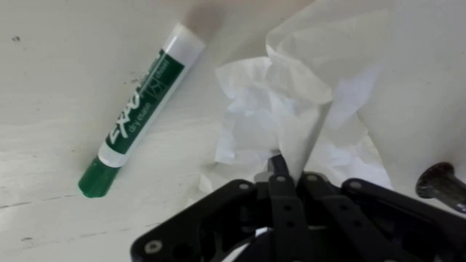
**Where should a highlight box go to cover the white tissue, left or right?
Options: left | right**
right

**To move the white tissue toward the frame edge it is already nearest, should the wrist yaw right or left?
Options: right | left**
left

